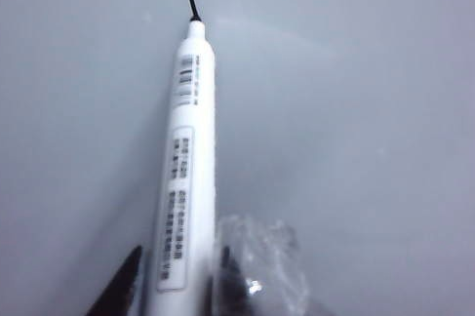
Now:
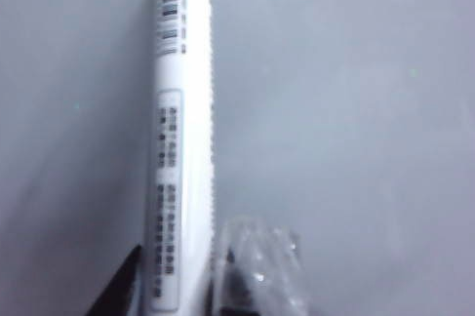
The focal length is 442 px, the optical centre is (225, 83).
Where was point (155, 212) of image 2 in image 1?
moved
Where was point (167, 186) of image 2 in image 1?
moved
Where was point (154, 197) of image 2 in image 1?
moved
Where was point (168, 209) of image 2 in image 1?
moved
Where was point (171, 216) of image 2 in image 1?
moved
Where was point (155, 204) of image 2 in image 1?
moved
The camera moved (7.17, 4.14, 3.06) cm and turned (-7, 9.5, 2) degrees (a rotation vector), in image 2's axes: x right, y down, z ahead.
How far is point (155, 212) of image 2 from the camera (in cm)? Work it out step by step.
Match in image 1: it moved, so can't triangulate
Estimated depth ≈ 12.9 cm
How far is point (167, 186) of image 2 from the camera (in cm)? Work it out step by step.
Match in image 1: it moved, so can't triangulate
Estimated depth ≈ 13.2 cm
